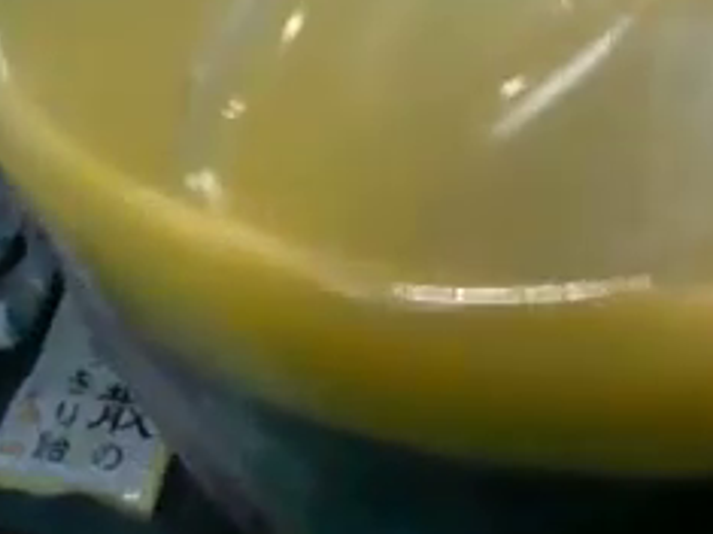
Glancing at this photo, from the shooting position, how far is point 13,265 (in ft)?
2.412

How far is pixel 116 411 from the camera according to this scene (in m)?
0.630

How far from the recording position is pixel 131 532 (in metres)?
0.595

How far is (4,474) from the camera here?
0.630 metres

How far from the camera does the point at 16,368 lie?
70.2cm
